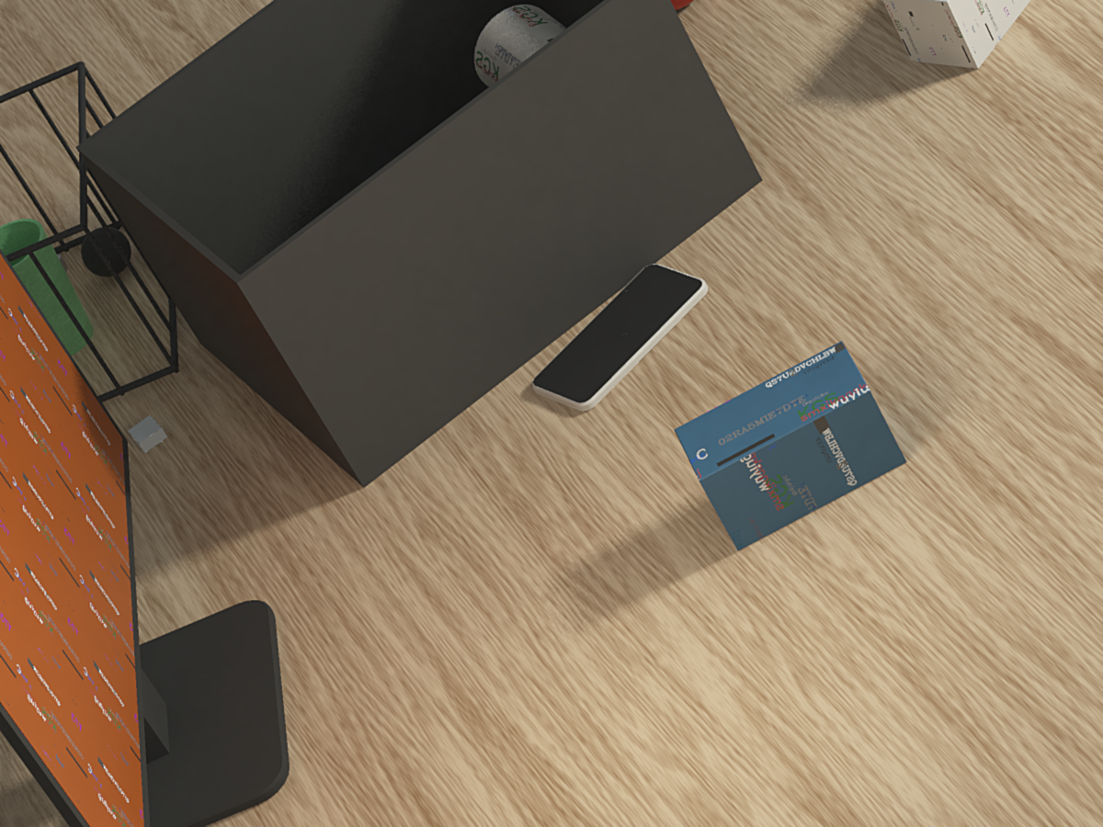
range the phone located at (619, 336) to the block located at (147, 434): 0.4 metres
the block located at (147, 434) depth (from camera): 3.6 metres
